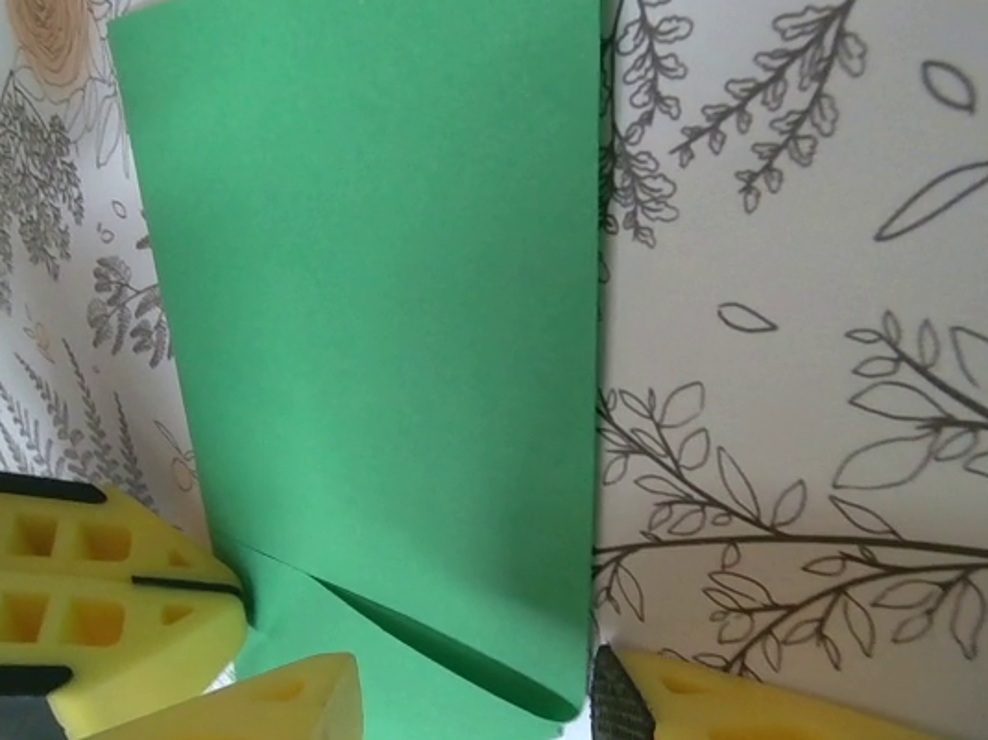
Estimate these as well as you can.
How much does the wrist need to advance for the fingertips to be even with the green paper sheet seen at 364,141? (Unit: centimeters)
Approx. 3.1cm
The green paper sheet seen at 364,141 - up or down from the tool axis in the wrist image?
Up
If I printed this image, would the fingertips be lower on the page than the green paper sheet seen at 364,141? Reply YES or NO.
YES
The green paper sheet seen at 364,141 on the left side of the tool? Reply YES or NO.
YES
